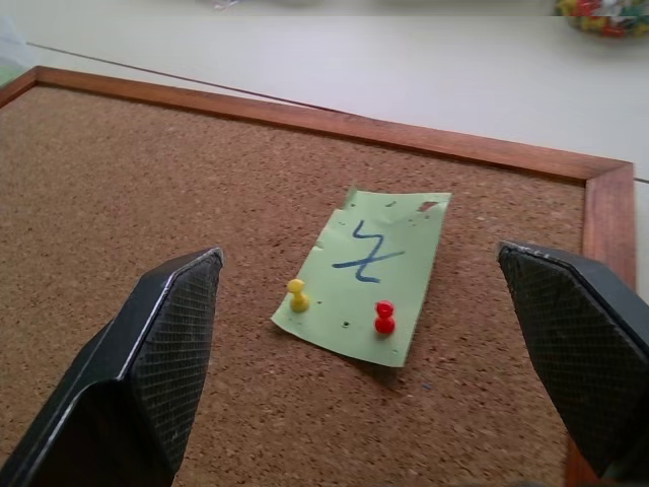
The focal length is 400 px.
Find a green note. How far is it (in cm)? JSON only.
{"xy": [350, 273], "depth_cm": 15.7}
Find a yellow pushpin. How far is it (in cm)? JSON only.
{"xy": [300, 299], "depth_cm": 14.9}
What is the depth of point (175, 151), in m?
0.220
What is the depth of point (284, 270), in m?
0.163
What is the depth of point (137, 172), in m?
0.212
